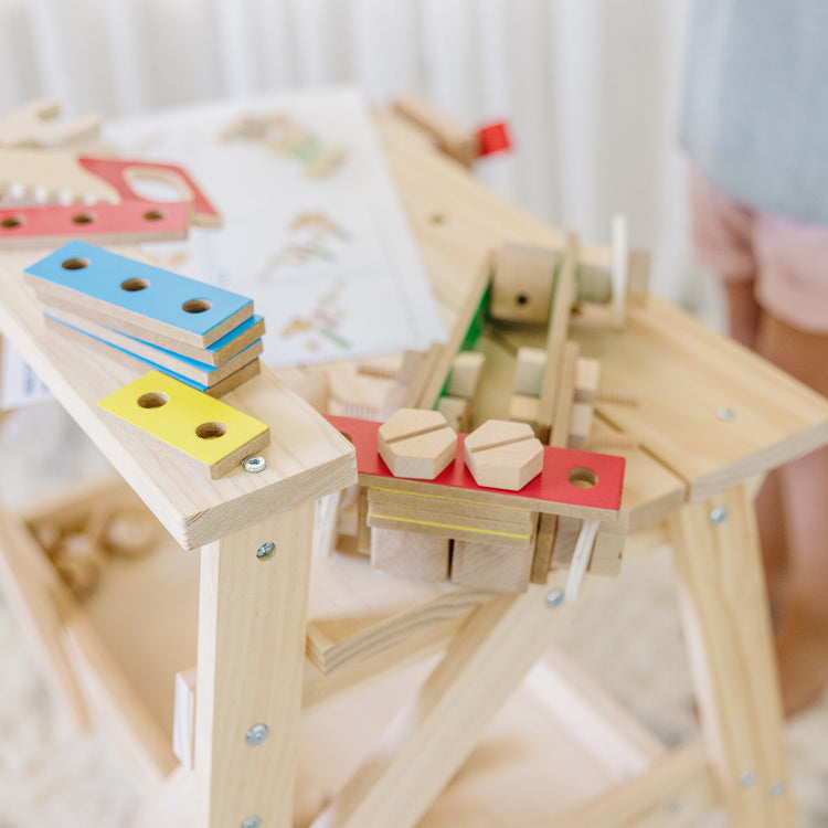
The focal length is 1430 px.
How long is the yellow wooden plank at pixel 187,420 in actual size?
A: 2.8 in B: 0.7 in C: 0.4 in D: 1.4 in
A
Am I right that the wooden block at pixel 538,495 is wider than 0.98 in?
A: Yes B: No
A
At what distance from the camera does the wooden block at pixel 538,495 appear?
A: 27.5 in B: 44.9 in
A
